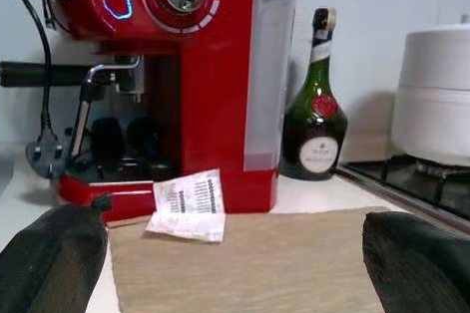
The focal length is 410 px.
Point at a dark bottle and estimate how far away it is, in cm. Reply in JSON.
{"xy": [315, 123], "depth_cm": 57.2}
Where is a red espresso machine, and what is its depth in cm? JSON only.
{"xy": [192, 18], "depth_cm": 37.9}
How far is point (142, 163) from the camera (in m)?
0.461
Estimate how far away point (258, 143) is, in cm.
44.0
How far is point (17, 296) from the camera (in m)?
0.061
